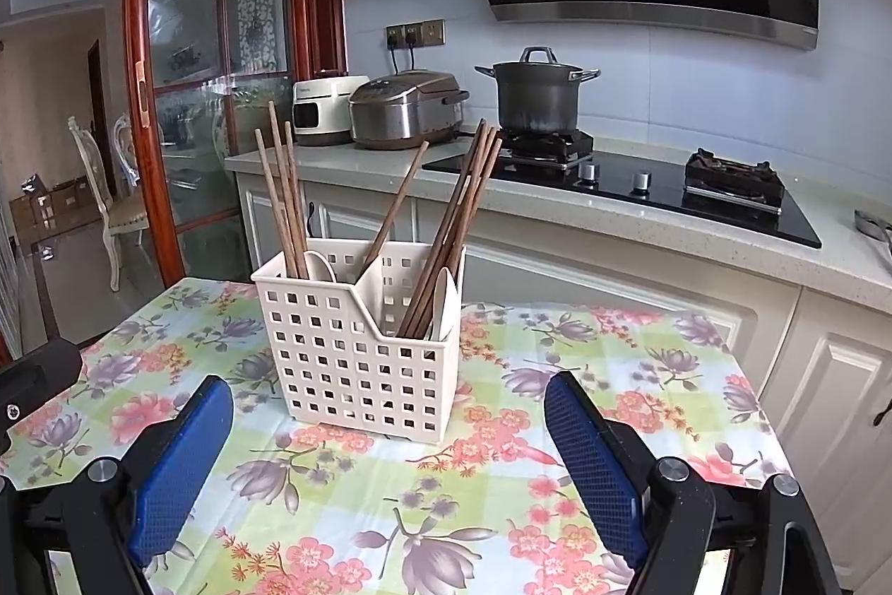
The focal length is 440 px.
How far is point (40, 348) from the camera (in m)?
0.118
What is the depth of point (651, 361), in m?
0.414
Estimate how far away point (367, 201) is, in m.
0.994
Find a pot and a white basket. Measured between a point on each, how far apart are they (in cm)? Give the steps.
Pot: pixel (537, 97), depth ≈ 84.7 cm
White basket: pixel (349, 374), depth ≈ 33.2 cm
Gap in the image plane ≈ 56.4 cm
Depth gap = 84.7 - 33.2 = 51.5 cm
Straight-line distance = √(gap in the image plane² + depth gap²) = √(56.4² + 51.5²) = 76.4 cm
